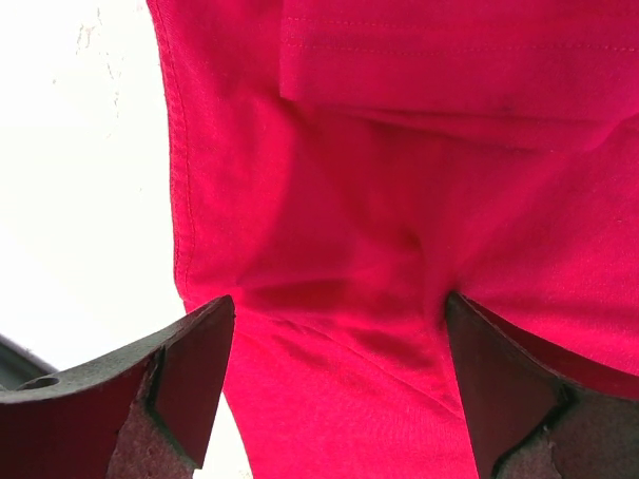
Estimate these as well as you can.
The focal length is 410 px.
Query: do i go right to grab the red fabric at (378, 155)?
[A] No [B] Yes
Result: B
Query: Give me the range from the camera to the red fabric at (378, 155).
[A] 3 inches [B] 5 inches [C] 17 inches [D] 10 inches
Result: B
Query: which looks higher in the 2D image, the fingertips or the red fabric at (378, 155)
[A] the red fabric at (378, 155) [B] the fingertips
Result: A
